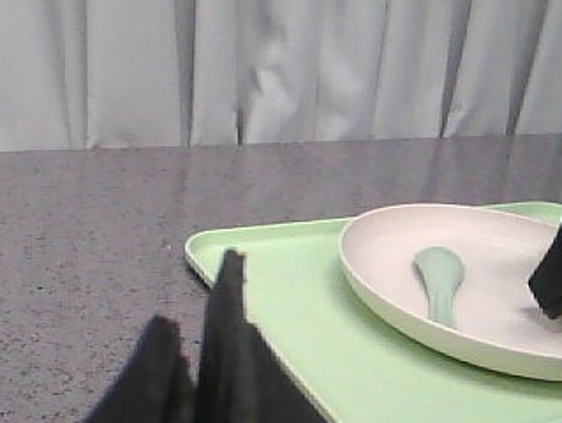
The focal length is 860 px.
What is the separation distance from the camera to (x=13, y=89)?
787 millimetres

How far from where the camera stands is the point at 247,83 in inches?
35.59

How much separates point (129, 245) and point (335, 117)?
0.382 meters

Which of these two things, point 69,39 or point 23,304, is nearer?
point 23,304

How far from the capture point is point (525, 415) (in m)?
0.494

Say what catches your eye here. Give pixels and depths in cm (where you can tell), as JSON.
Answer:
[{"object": "tray", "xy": [351, 367], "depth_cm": 51.5}, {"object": "spoon", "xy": [439, 284], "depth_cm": 60.2}, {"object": "plate", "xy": [492, 341]}]

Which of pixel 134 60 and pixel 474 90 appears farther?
pixel 474 90

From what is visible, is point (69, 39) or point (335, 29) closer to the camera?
point (69, 39)

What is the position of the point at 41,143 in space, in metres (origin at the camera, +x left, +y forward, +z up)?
(0.232, 0.821, 0.066)

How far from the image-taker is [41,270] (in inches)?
23.05

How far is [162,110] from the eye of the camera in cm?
85.7

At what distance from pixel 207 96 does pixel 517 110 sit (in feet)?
1.355

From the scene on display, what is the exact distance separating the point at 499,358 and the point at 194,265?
8.31 inches

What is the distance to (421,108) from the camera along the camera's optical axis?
1004mm

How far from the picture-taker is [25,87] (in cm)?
79.1

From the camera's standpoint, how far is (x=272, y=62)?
89.8 cm

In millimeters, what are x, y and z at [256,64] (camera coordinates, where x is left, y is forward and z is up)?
(26, 899, 154)

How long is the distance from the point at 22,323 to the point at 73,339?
36 mm
